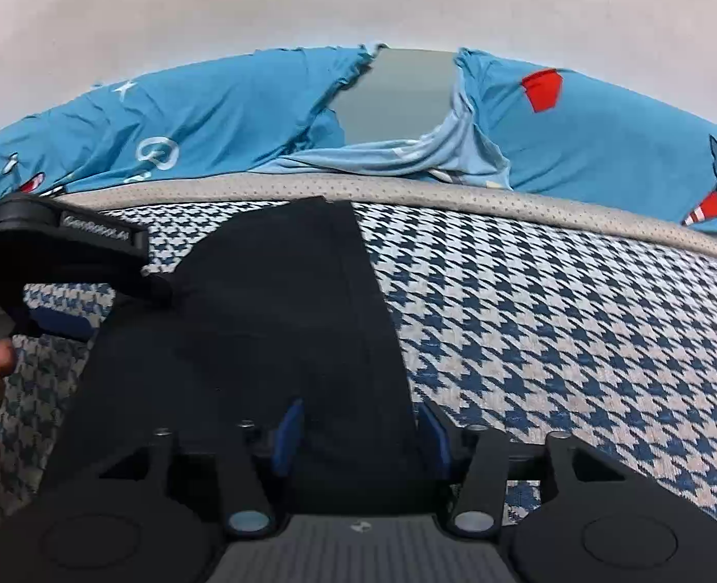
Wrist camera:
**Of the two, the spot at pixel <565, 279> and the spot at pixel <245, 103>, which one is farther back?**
spot at pixel <245, 103>

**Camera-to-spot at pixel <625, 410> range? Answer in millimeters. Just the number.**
172

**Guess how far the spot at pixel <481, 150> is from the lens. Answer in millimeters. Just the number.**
372

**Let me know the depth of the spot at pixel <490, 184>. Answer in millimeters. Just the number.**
382

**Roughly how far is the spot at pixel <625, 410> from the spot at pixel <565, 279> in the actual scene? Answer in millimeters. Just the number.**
128

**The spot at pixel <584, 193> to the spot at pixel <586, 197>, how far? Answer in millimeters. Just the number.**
6

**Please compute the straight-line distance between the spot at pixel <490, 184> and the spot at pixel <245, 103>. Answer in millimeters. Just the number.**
298

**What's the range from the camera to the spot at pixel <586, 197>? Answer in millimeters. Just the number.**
372

